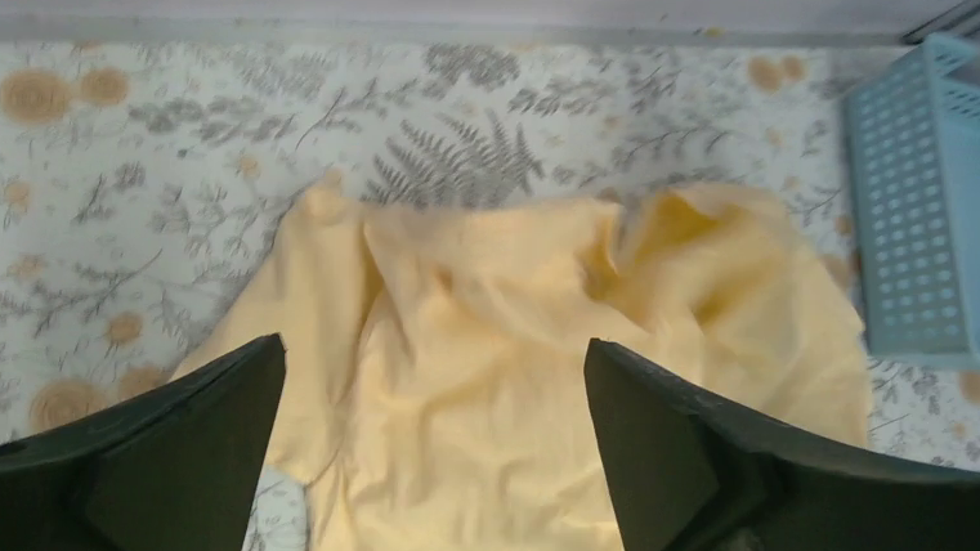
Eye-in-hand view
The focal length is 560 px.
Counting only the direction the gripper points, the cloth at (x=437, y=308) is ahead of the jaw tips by 0.12 m.
